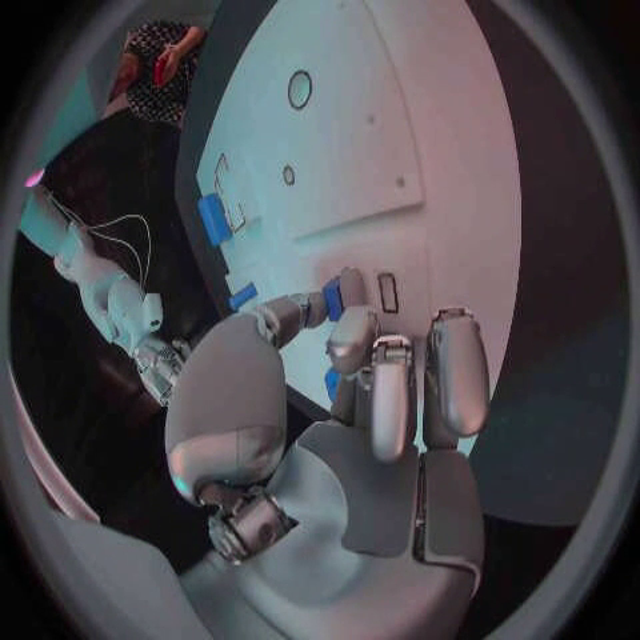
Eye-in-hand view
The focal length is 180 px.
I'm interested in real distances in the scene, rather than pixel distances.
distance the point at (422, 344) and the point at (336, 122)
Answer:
~12.6 centimeters
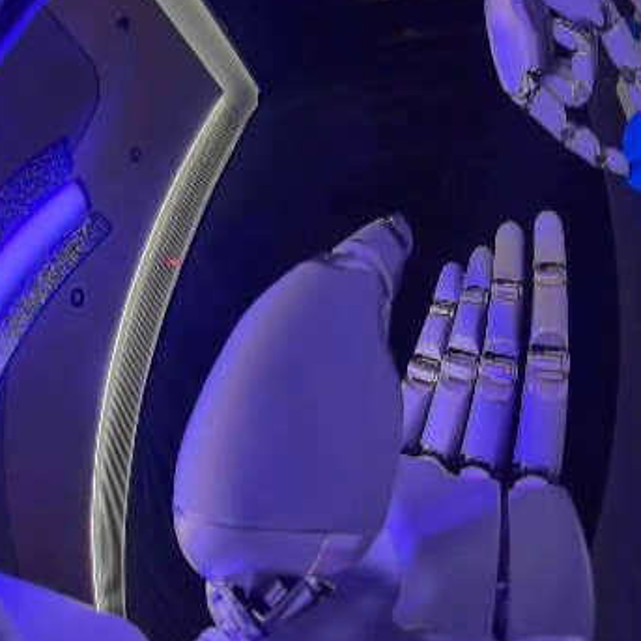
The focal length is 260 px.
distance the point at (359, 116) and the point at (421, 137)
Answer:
~35.0 centimeters
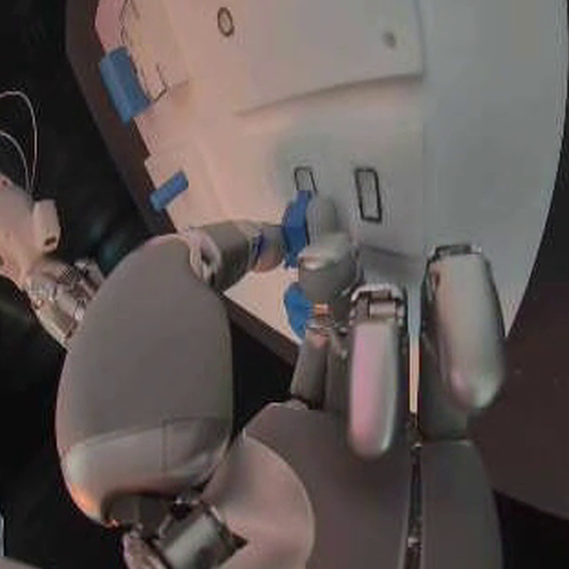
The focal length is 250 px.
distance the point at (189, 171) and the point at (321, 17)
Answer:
~18.1 centimeters
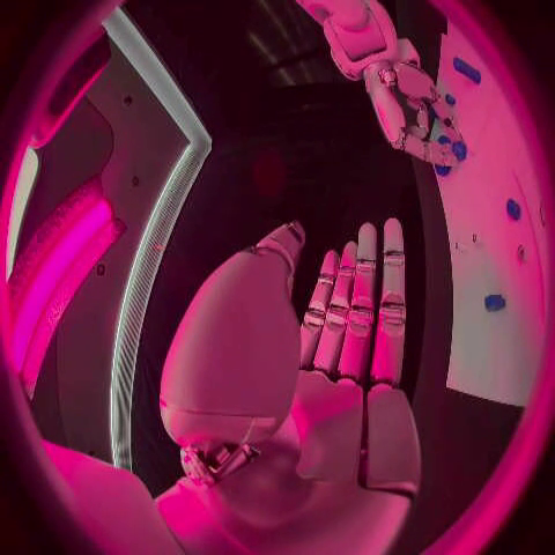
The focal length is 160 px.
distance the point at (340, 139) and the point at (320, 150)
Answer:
~16.5 centimeters
